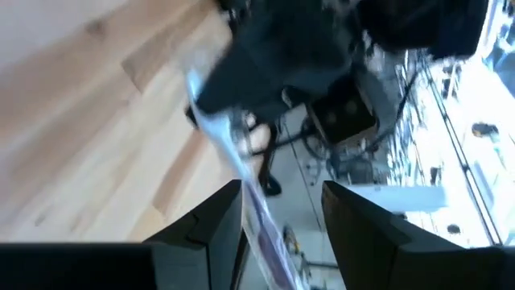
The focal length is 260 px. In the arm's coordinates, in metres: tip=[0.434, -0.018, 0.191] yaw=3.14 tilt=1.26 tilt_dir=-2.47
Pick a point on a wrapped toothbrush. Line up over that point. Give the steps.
Wrapped toothbrush: at (259, 207)
Where the gripper would land: (251, 191)
Offset right in the picture ≈ 0.004 m
Offset up in the picture ≈ -0.007 m
Picture right, in the arm's axes = (cos(yaw), sin(yaw)) = (cos(3.14), sin(3.14)) = (-1.000, 0.002)
Picture up, in the arm's axes = (-sin(yaw), cos(yaw)) = (-0.002, -1.000)
Move = offset right × picture right + offset up × picture up = 0.004 × (-1.000, 0.002) + (-0.007) × (-0.002, -1.000) = (-0.004, 0.007) m
New position = tip + move = (0.434, -0.018) + (-0.004, 0.007) = (0.430, -0.011) m
Length of the move = √((-0.004)² + 0.007²) = 0.008 m
Lined up already (within 0.02 m)? 0.008 < 0.02, so yes
